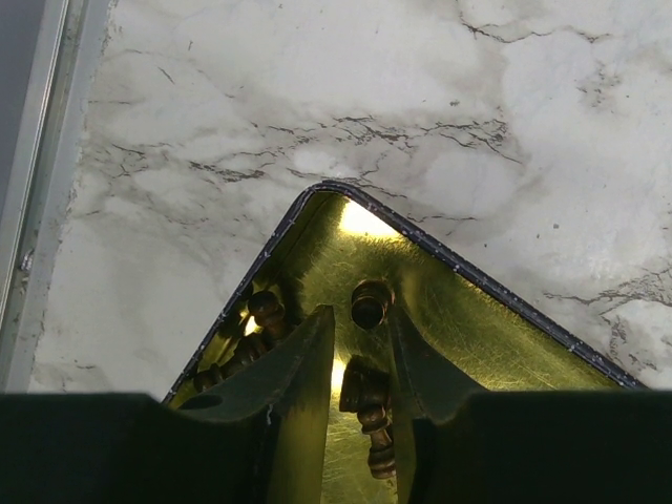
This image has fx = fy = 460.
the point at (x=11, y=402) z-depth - 36 mm
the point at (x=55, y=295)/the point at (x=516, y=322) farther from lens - the point at (x=55, y=295)
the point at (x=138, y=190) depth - 196 mm
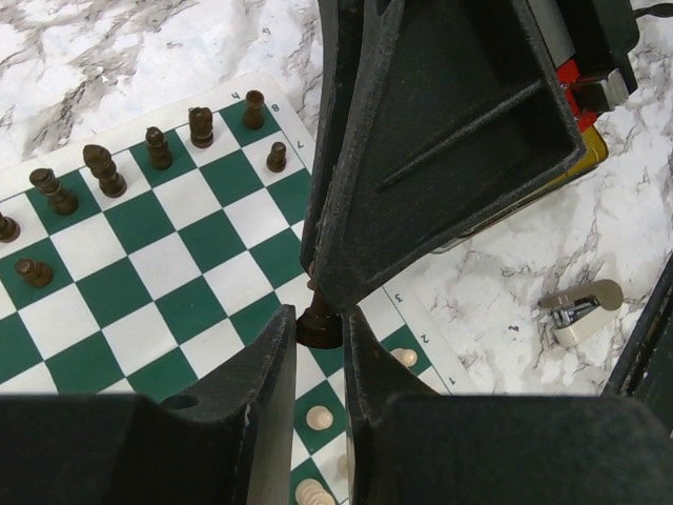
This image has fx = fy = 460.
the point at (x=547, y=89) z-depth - 112 mm
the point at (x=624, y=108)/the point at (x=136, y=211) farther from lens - the point at (x=624, y=108)
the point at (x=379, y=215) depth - 124 mm
